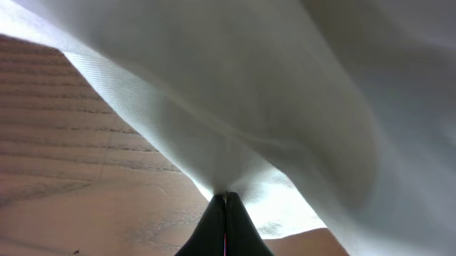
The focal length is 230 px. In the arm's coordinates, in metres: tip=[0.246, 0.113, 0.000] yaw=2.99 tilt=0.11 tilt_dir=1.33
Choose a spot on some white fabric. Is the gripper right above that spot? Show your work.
White fabric: at (265, 86)
Spot straight below the gripper: (225, 192)
Gap right in the image ≈ 0.014 m
Gap up in the image ≈ 0.050 m
Image right, in the arm's axes = (cos(yaw), sin(yaw)) = (cos(2.99), sin(2.99)) = (-0.989, 0.151)
Image up, in the arm's axes = (-sin(yaw), cos(yaw)) = (-0.151, -0.989)
Move = gap right × image right + gap up × image up = 0.014 × (-0.989, 0.151) + 0.050 × (-0.151, -0.989) = (-0.021, -0.047) m
New position = tip + move = (0.246, 0.113) + (-0.021, -0.047) = (0.225, 0.066) m
Length of the move = √((-0.021)² + (-0.047)²) = 0.051 m
Lined up (within 0.02 m)? 0.051 ≥ 0.02, so no
